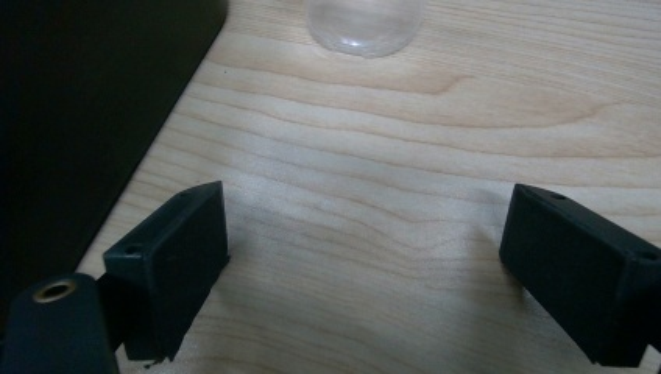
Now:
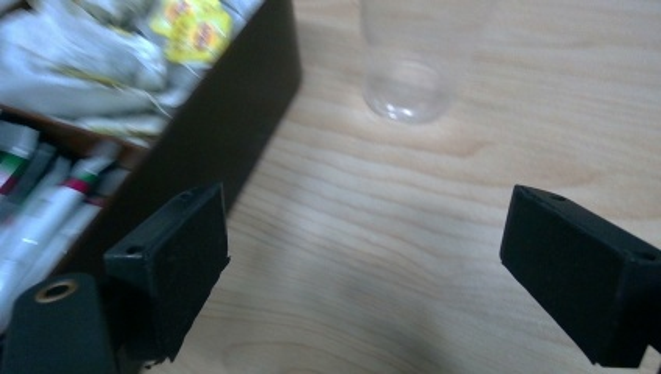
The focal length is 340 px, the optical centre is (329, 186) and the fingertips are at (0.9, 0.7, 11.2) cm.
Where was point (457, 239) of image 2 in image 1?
[434, 196]
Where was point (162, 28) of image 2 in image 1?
out of view
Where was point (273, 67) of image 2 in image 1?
out of view
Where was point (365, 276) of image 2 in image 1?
[314, 255]
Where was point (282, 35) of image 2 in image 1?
out of view
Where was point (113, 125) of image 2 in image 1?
out of view
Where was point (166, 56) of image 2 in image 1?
out of view
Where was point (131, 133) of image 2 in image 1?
out of view
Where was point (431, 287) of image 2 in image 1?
[402, 263]
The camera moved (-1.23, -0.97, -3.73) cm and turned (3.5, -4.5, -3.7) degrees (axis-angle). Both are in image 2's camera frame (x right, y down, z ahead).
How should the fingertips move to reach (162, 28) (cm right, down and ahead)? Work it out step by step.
Same point in image 1: out of view, so can't triangulate
Depth by eye ≈ 16.9 cm
Right of the camera = (x − centre x) × depth ÷ focal length = (162 − 329) × 16.9 ÷ 340 = -8.3 cm
Down from the camera = (y − centre y) × depth ÷ focal length = (28 − 186) × 16.9 ÷ 340 = -7.9 cm
From the fingertips = (right, down, depth) − fingertips = (-8.3, -7.9, 16.9) − (0.9, 0.7, 11.2) = (-9.2, -8.6, 5.7) cm
Would the fingertips close on that exact spot? no
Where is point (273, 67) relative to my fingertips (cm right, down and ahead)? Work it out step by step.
Same point in image 1: out of view, so can't triangulate
Depth by eye ≈ 15.5 cm
Right of the camera = (x − centre x) × depth ÷ focal length = (273 − 329) × 15.5 ÷ 340 = -2.6 cm
Down from the camera = (y − centre y) × depth ÷ focal length = (67 − 186) × 15.5 ÷ 340 = -5.4 cm
From the fingertips = (right, down, depth) − fingertips = (-2.6, -5.4, 15.5) − (0.9, 0.7, 11.2) = (-3.5, -6.1, 4.3) cm
Would the fingertips close on that exact spot? no
